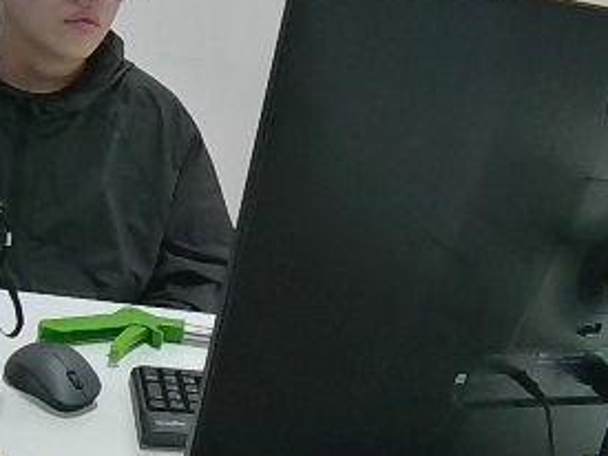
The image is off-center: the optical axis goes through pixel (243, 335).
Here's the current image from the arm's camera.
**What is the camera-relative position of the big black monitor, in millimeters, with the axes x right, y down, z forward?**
(142, -103, 602)

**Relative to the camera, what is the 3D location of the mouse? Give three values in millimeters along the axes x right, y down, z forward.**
(-183, 36, 973)

